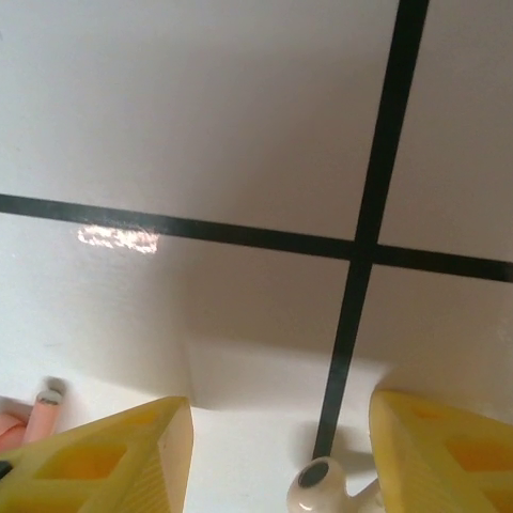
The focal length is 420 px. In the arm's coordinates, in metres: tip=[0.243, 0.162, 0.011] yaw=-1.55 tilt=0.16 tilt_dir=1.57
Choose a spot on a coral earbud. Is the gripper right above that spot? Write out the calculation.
Coral earbud: pixel (11, 426)
Going straight down, the gripper lands at: (283, 408)
Gap right in the picture ≈ -0.070 m
Gap up in the picture ≈ -0.013 m
Picture right, in the arm's axes = (cos(yaw), sin(yaw)) = (cos(-1.55), sin(-1.55)) = (0.021, -1.000)
Picture up, in the arm's axes = (-sin(yaw), cos(yaw)) = (1.000, 0.021)
Move = gap right · picture right + gap up · picture up = -0.070 · (0.021, -1.000) + (-0.013) · (1.000, 0.021) = (-0.014, 0.070) m
New position = tip + move = (0.243, 0.162) + (-0.014, 0.070) = (0.229, 0.232) m
Distance to move = √((-0.014)² + 0.070²) = 0.071 m
Lined up (within 0.02 m)? 0.071 ≥ 0.02, so no
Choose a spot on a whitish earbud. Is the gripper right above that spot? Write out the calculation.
Whitish earbud: pixel (322, 485)
Going straight down, the gripper lands at: (283, 408)
Gap right in the picture ≈ 0.010 m
Gap up in the picture ≈ -0.009 m
Picture right, in the arm's axes = (cos(yaw), sin(yaw)) = (cos(-1.55), sin(-1.55)) = (0.021, -1.000)
Picture up, in the arm's axes = (-sin(yaw), cos(yaw)) = (1.000, 0.021)
Move = gap right · picture right + gap up · picture up = 0.010 · (0.021, -1.000) + (-0.009) · (1.000, 0.021) = (-0.009, -0.010) m
New position = tip + move = (0.243, 0.162) + (-0.009, -0.010) = (0.234, 0.152) m
Distance to move = √((-0.009)² + (-0.010)²) = 0.013 m
Lined up (within 0.02 m)? 0.013 < 0.02, so yes
